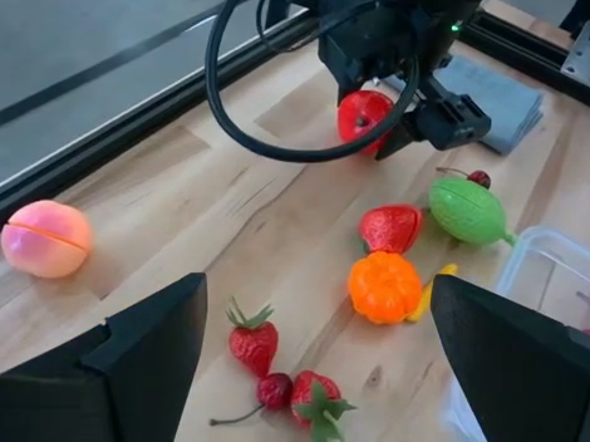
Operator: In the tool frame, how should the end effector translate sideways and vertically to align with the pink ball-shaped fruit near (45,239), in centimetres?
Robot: Left: 16.3 cm; down: 4.4 cm.
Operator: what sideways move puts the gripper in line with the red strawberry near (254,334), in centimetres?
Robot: Left: 3.0 cm.
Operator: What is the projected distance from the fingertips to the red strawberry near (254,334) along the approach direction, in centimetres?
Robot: 12.2 cm.
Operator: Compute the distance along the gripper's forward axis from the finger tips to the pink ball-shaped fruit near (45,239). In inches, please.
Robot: 5.5 in.
